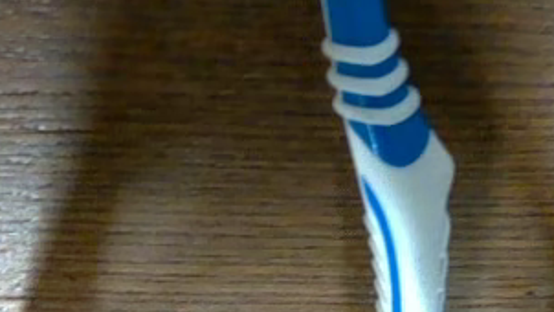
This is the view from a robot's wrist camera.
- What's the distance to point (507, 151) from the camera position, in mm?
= 77
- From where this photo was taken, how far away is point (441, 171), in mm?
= 69
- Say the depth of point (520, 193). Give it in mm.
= 79
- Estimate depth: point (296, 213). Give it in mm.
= 84
